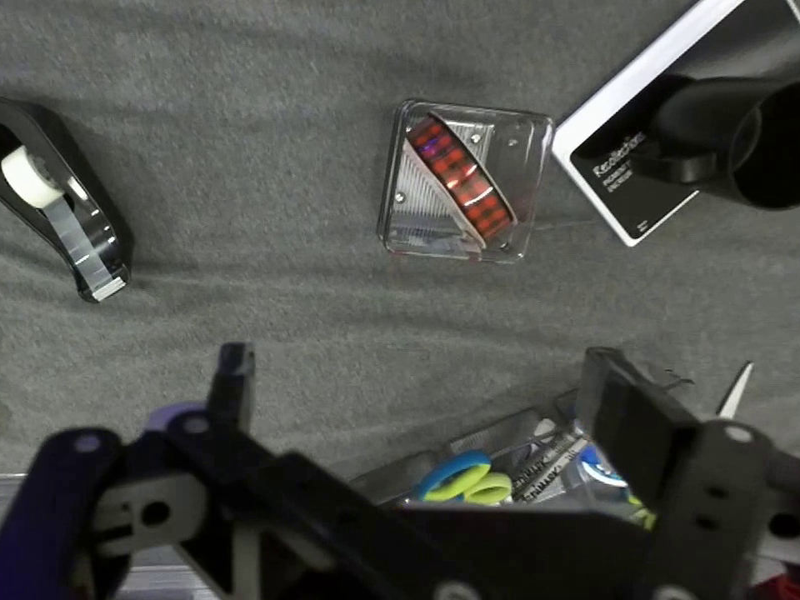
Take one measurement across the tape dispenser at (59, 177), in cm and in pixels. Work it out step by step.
Real span ≈ 6.5 cm
Opposite edges: (18, 216), (83, 156)
Span in the image = √((83 − 18)² + (216 − 156)²) = 88 px
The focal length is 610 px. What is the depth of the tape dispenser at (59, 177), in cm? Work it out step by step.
Depth = focal length × real span / span in the image = 610 × 6.5 / 88 = 45.1 cm
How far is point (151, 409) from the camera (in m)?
0.569
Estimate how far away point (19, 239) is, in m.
0.501
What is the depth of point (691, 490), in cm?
9.2
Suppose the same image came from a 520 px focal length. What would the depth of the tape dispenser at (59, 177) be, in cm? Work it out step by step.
Depth = focal length × real span / span in the image = 520 × 6.5 / 88 = 38.4 cm
